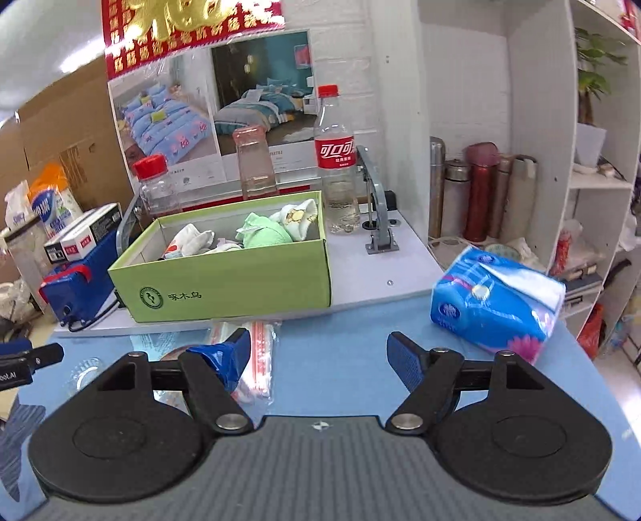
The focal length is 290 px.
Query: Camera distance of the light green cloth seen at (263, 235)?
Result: approximately 356 mm
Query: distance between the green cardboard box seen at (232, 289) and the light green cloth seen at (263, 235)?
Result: approximately 75 mm
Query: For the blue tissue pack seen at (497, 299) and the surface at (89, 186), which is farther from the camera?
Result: the surface at (89, 186)
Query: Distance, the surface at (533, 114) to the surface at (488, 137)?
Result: approximately 131 mm
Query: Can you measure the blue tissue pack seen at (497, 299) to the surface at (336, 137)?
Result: approximately 311 mm
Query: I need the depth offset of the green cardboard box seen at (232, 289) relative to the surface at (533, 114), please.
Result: approximately -128 mm
